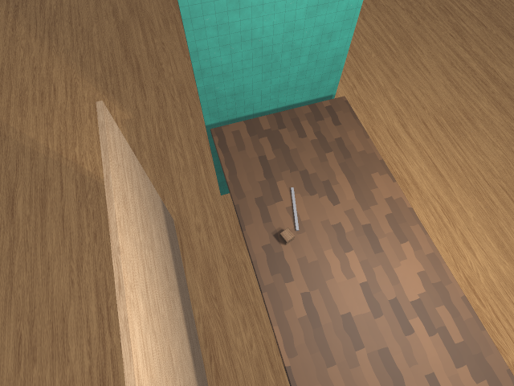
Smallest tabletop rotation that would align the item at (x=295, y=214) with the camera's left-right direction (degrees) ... 87°
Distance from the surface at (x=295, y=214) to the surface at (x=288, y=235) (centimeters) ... 9.4 centimeters
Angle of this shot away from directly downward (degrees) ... 28°
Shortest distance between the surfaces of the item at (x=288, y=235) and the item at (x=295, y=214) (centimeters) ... 2.3 centimeters
